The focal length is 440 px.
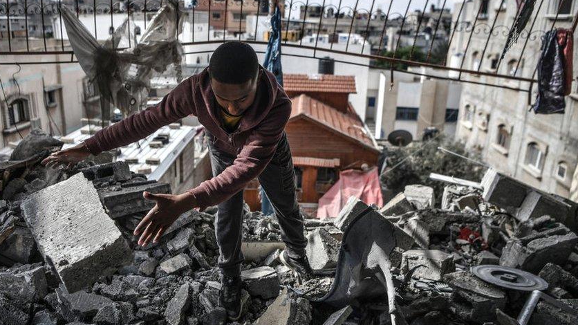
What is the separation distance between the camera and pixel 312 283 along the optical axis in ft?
11.3

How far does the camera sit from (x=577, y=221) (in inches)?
188

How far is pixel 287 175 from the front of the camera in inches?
117

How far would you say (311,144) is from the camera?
13609mm

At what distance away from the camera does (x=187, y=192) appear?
91.4 inches

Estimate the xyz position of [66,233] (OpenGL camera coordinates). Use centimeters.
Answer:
(-143, -46, -281)

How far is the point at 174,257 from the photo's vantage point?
3.34 metres

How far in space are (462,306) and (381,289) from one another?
2.00ft

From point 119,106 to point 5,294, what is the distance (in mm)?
2979

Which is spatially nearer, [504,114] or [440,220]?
[440,220]

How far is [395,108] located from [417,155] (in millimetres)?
8152

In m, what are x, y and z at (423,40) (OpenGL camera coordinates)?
(10.87, 9.88, -36.30)

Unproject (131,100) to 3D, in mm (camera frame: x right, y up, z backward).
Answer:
(-1891, 744, -5267)

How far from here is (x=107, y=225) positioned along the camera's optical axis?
2.81 metres

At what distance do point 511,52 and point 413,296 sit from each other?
15737mm

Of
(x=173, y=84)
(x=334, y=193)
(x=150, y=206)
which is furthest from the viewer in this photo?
(x=334, y=193)

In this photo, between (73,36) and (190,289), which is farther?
(73,36)

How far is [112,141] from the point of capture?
2.81m

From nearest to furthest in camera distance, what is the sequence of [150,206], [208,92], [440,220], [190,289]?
[208,92] < [190,289] < [150,206] < [440,220]

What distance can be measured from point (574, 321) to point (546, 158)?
40.7 feet

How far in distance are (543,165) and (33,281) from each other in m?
14.7

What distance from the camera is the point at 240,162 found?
240 centimetres

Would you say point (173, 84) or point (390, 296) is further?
point (173, 84)
